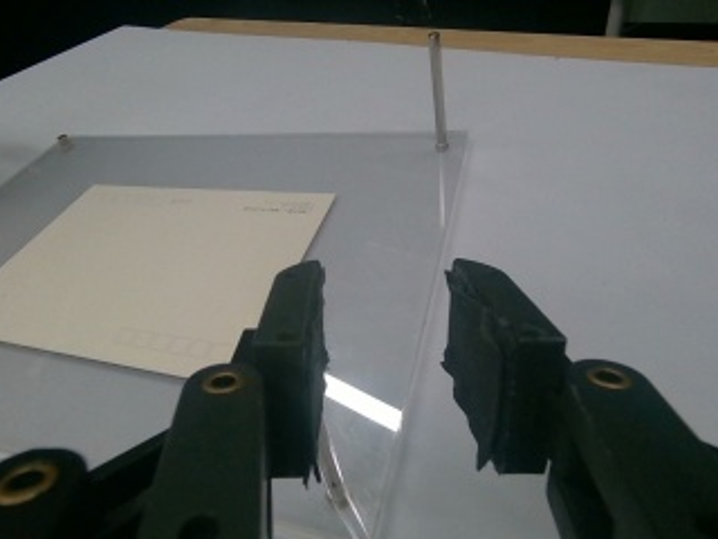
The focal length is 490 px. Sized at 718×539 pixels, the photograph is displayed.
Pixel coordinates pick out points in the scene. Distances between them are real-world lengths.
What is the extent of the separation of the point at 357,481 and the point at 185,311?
4.76 inches

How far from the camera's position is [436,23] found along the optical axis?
6.250 feet

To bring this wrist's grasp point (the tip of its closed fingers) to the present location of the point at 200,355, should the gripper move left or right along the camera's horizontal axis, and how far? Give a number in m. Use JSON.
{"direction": "left", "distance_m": 0.075}

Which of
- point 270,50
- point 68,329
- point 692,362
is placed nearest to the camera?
point 692,362

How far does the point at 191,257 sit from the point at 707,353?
23.7 centimetres

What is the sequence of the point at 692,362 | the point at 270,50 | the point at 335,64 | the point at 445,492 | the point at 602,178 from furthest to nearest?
the point at 270,50 > the point at 335,64 > the point at 602,178 > the point at 692,362 > the point at 445,492

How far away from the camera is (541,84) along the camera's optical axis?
0.354 meters

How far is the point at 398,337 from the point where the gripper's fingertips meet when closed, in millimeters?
96

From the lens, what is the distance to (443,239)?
0.247 metres

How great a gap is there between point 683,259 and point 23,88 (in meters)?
0.633

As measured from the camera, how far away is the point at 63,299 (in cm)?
25.3

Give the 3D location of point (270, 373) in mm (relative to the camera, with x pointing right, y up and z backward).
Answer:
(-13, -15, -72)

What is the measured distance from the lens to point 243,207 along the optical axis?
29.2cm

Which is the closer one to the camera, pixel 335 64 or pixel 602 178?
pixel 602 178

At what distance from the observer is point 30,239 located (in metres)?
0.302

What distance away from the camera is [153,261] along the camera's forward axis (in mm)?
266

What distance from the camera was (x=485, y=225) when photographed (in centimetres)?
25.1

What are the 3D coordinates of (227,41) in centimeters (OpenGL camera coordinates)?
(-14.7, 25.6, -54.1)

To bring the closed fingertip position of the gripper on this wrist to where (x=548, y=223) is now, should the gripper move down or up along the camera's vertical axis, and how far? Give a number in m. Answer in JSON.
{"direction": "up", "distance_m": 0.029}

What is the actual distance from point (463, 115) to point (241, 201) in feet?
0.532

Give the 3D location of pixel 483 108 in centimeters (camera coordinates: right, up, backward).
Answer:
(8.6, 11.1, -34.0)

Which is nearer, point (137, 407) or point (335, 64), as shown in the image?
point (137, 407)

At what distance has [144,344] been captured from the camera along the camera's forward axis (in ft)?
0.727

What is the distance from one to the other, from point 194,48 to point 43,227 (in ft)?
1.054

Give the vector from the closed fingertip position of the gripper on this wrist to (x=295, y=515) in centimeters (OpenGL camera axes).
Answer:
(-2.6, -7.4, -4.6)

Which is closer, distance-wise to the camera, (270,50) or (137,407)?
(137,407)

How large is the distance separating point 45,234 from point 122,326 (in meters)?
0.121
